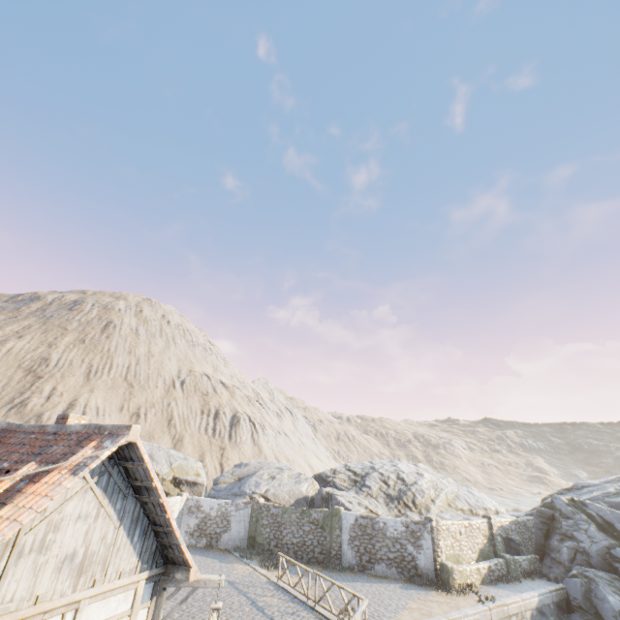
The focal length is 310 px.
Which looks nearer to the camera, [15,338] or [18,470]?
[18,470]

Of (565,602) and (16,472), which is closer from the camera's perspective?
(16,472)

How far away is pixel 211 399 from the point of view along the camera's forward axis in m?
60.9

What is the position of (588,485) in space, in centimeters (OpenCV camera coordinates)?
(2415, 1524, 2688)

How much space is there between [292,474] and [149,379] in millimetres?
41667

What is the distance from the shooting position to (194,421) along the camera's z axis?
52.3 metres

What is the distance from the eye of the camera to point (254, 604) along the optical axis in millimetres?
13602

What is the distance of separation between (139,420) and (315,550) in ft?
124

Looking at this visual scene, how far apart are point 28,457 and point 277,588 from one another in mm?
14998

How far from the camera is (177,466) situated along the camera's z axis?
27406 mm

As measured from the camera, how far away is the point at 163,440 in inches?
1796

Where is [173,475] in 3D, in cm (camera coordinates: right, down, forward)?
(-1165, 1414, 2653)

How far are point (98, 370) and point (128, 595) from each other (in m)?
57.6

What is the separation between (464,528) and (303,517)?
10.5m

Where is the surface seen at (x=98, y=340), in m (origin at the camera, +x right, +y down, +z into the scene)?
(-42.29, 6.10, 61.94)

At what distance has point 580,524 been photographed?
1992cm

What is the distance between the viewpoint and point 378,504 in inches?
1002

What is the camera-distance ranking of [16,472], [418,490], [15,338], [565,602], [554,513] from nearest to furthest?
[16,472] → [565,602] → [554,513] → [418,490] → [15,338]

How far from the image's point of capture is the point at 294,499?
2509cm

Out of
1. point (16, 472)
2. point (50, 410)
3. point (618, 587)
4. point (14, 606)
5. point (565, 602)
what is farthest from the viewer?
point (50, 410)

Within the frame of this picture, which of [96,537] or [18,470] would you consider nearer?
[18,470]

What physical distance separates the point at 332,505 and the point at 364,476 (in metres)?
7.51

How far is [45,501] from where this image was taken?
4.89 m
